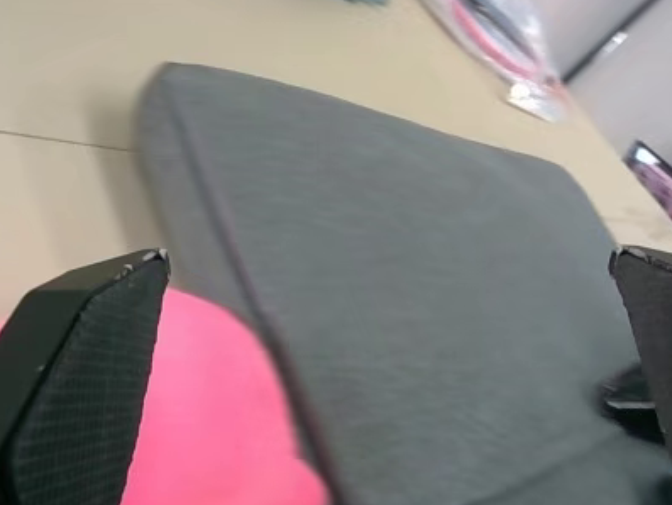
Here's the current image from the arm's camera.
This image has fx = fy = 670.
How far does the camera sit from pixel <247, 239>? I need it in meters. -> 0.227 m
How far does the camera sit from pixel <92, 229>? I need it in meters. -> 0.248 m
How far does the camera sit from pixel <60, 109>? I need it in meters. -> 0.278 m
